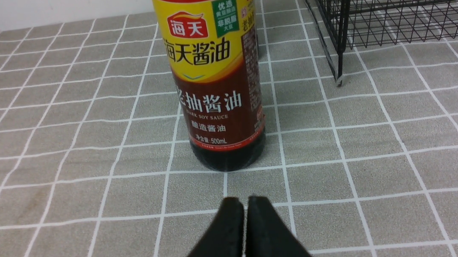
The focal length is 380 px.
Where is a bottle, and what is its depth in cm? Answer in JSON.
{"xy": [203, 1], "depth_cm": 21.1}
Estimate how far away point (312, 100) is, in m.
0.369
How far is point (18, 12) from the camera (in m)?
0.557
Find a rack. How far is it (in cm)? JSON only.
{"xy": [380, 8], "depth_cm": 47.8}
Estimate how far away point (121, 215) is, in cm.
28.9
